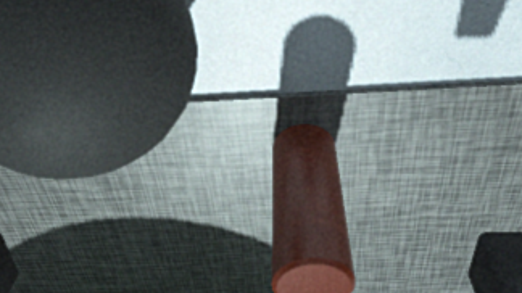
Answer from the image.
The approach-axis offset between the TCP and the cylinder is 1 cm.
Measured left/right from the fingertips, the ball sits 3 cm to the left.
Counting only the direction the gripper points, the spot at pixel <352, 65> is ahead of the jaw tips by 5 cm.
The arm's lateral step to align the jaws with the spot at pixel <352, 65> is 3 cm to the right.
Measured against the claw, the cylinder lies right.
